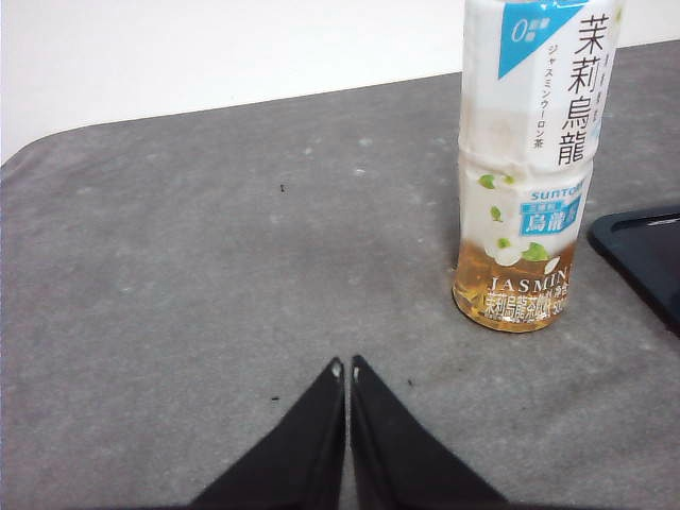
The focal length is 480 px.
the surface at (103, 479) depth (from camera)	23.4 cm
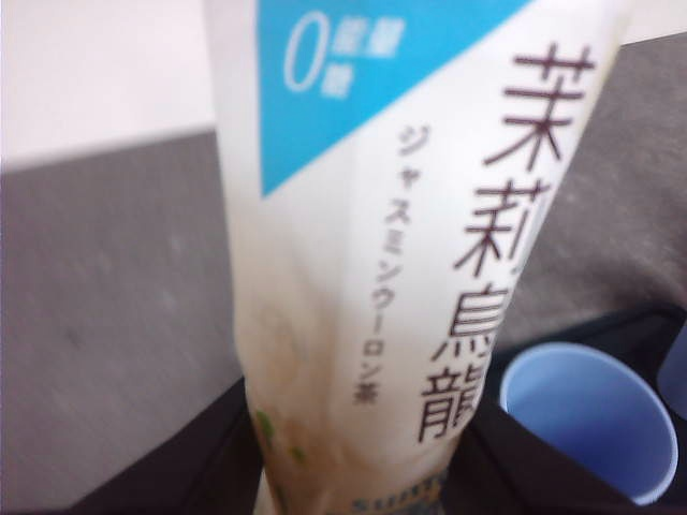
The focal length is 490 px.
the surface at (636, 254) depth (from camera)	47.8 cm
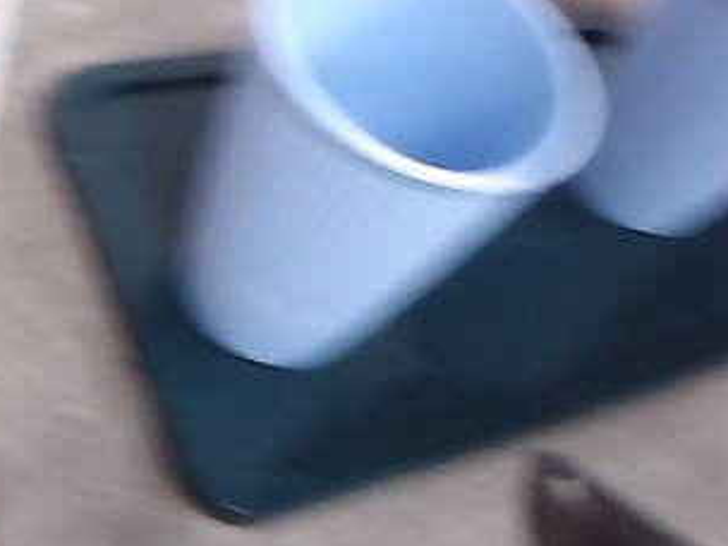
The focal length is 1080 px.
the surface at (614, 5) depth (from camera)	49.4 cm
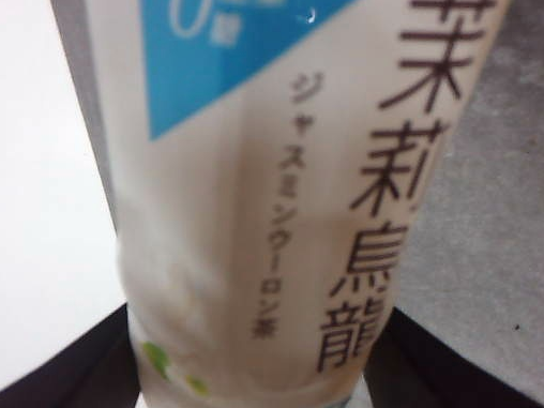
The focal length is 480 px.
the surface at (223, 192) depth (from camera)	7.0 cm
